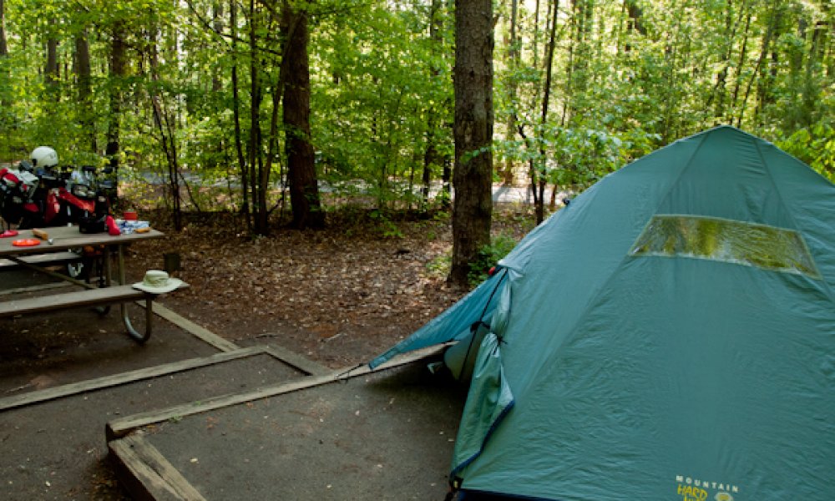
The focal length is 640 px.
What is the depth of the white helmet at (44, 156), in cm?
719.9
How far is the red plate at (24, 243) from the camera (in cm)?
531.2
